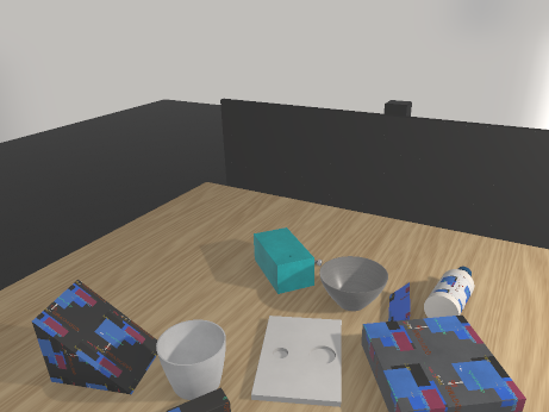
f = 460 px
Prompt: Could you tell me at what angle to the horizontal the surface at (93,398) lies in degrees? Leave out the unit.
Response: 0

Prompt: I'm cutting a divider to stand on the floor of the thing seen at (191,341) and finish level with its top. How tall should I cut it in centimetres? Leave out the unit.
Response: 8.1

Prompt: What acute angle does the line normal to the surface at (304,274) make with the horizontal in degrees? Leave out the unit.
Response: 0

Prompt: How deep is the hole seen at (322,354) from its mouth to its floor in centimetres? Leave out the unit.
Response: 0.7

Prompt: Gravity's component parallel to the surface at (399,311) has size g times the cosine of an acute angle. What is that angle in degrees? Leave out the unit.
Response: 45

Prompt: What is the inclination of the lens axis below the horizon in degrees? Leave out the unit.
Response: 24

